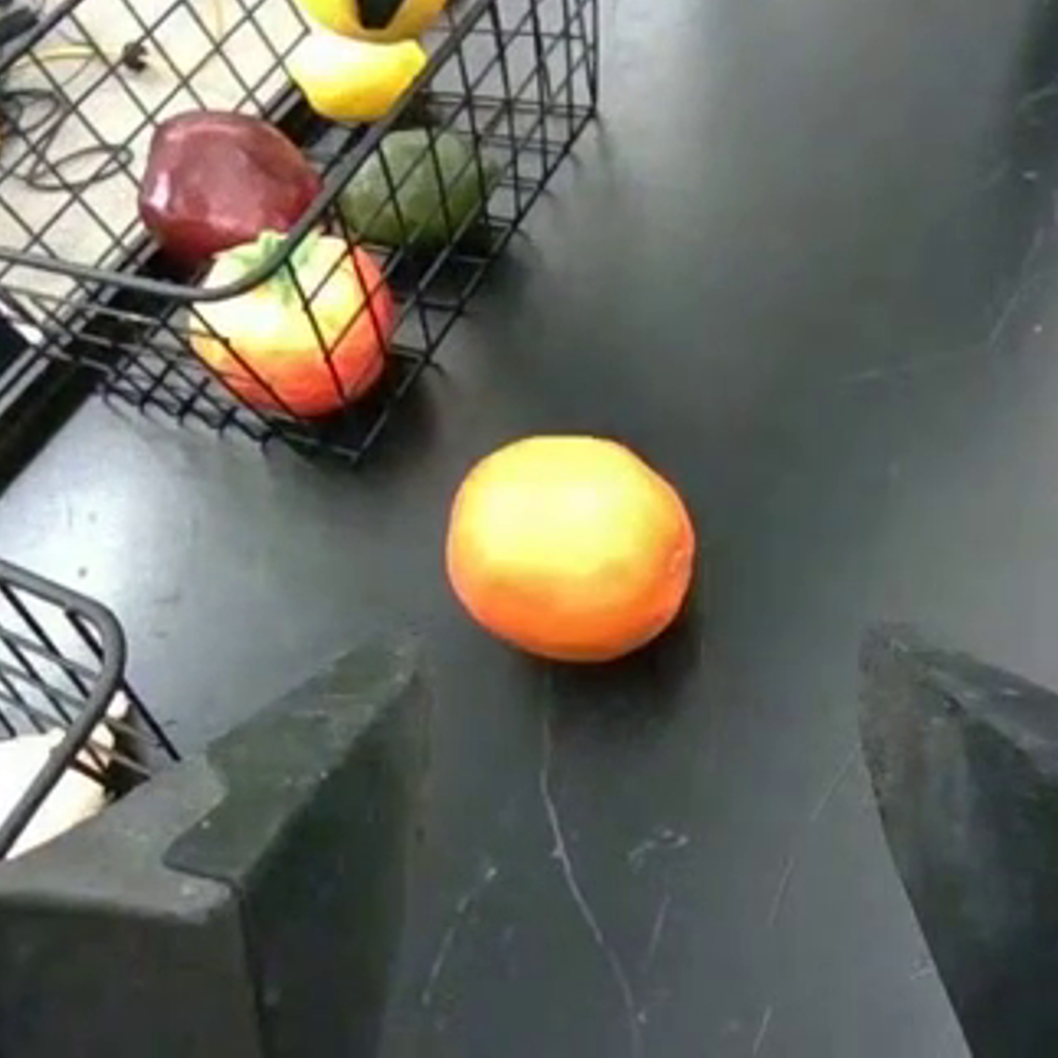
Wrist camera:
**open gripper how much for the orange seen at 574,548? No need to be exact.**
0.08 m

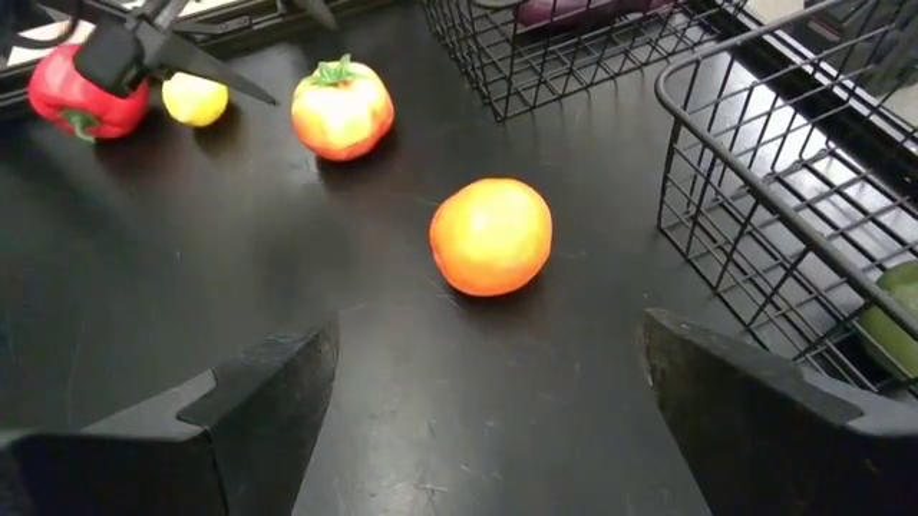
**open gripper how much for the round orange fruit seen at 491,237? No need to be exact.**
0.08 m

